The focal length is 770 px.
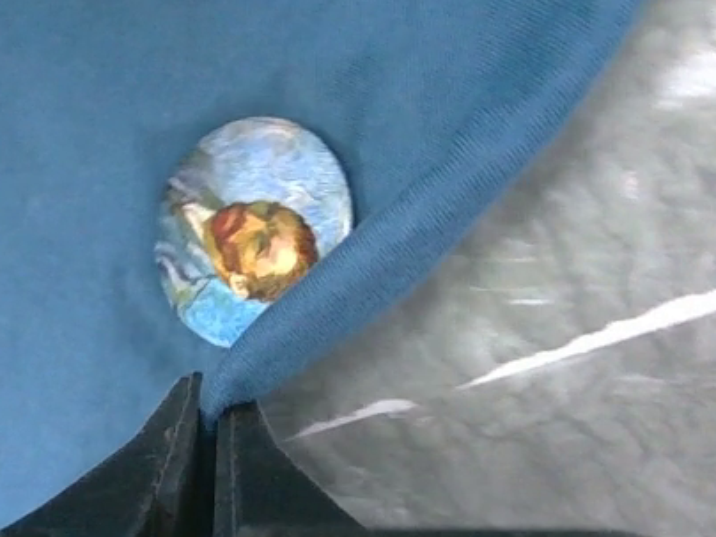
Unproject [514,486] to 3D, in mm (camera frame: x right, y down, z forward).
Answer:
(31, 44, 159)

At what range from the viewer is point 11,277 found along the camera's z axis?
16.6cm

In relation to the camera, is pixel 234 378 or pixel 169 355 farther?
pixel 169 355

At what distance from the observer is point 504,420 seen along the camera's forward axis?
0.16 meters

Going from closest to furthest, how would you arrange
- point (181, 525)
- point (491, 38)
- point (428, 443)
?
point (181, 525) < point (491, 38) < point (428, 443)

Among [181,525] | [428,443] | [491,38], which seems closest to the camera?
[181,525]

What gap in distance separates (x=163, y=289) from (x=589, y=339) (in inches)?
3.29

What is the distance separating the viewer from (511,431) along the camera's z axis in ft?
0.51

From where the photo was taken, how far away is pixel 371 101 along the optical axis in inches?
5.59

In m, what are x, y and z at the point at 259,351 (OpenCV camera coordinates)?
(-0.018, 0.015, 0.137)

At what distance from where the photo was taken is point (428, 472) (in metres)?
0.16

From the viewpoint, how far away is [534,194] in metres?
0.14

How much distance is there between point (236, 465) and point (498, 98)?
76 mm

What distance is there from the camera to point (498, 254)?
148 mm

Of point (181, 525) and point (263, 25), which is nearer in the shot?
point (181, 525)

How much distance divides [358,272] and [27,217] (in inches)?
3.04

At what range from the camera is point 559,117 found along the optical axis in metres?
0.13

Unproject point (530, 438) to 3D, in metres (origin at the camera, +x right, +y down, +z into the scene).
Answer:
(0.033, 0.034, 0.156)

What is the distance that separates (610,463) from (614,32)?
79mm

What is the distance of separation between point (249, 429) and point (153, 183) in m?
0.07

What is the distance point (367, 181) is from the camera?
0.14 meters
